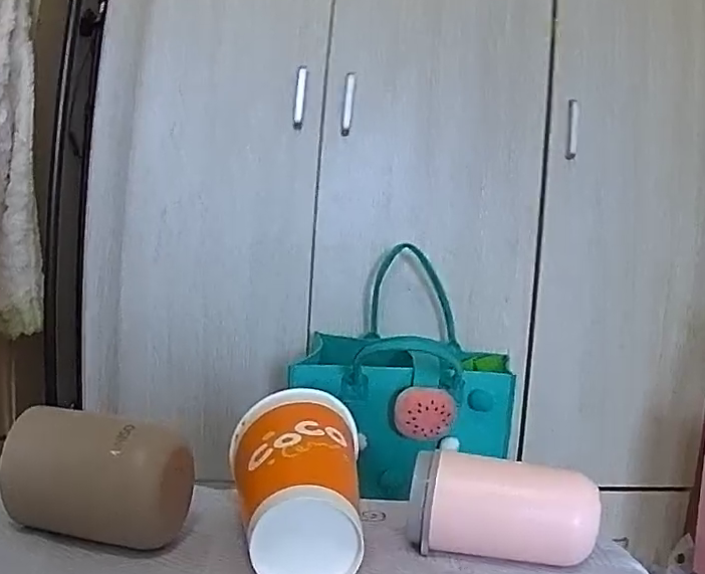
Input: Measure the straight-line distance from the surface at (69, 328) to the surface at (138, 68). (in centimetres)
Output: It's about 43.3 centimetres.
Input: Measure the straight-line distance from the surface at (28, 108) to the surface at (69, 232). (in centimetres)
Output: It's about 24.3 centimetres.
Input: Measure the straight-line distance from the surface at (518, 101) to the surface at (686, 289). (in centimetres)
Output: It's about 43.9 centimetres.
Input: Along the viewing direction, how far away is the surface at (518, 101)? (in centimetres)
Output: Maybe 118.4 centimetres.
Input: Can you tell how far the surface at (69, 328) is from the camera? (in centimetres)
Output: The camera is 118.6 centimetres from the surface at (69, 328).
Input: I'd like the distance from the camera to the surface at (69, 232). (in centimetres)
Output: The depth is 120.7 centimetres.
